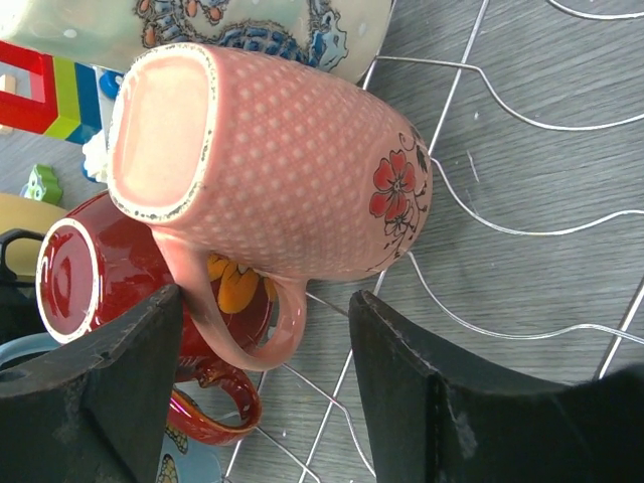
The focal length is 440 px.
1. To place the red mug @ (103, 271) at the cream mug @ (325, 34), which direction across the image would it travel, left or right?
Right.
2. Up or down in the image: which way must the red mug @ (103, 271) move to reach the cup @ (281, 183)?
Up.
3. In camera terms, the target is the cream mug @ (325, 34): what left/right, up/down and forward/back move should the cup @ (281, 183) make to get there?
0.018 metres to the right, then 0.065 metres up, then 0.045 metres forward.
